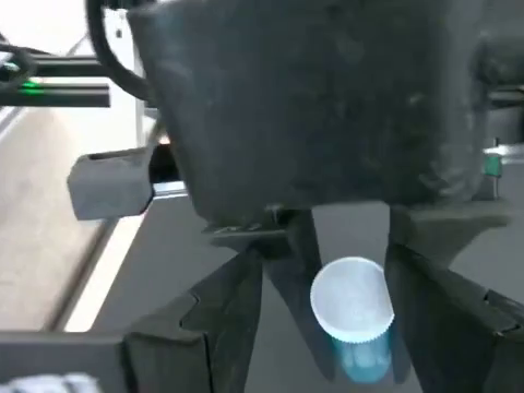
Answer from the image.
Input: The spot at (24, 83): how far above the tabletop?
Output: Its height is 2.2 centimetres.
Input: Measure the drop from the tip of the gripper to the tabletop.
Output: The drop is 13.5 centimetres.
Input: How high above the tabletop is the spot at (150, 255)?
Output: It's 0.0 centimetres up.
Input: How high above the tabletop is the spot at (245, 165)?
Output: Its height is 19.4 centimetres.
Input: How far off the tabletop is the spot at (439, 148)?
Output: It's 19.5 centimetres up.
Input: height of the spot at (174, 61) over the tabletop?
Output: It's 20.8 centimetres up.
